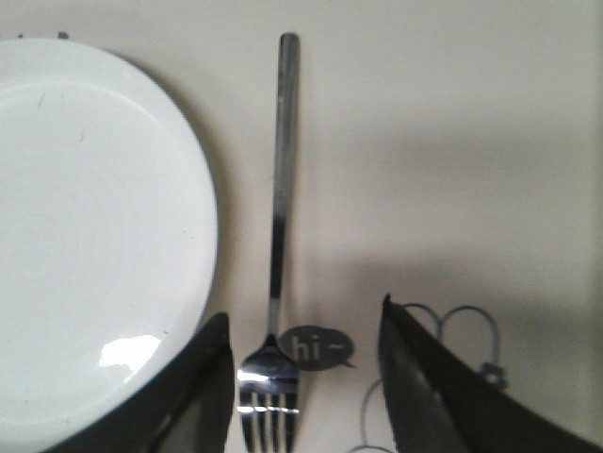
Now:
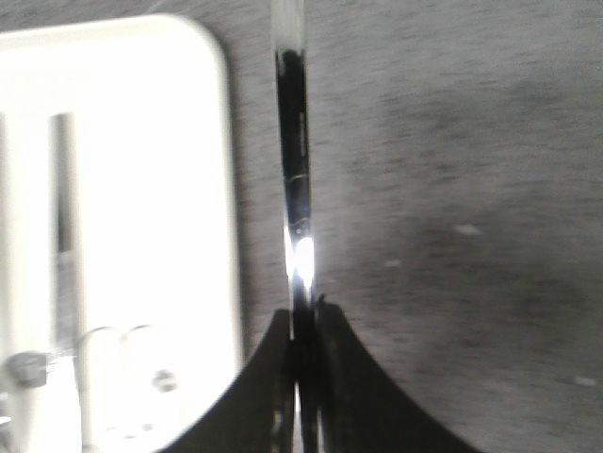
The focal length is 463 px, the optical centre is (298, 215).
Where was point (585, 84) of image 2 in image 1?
out of view
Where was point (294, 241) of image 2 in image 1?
moved
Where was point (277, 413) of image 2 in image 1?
on the gripper
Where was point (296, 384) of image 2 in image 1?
on the gripper
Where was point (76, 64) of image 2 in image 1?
out of view
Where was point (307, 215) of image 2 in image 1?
moved
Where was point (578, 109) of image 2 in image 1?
out of view
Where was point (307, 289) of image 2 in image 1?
moved
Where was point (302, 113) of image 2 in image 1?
moved
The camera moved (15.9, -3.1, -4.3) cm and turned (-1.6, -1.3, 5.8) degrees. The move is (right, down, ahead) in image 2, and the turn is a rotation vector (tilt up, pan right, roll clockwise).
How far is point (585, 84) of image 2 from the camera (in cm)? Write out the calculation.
In image 1: out of view, so can't triangulate
Depth by eye ≈ 21.8 cm
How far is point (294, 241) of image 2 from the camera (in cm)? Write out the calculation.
In image 1: it moved, so can't triangulate
Depth by eye ≈ 9.9 cm
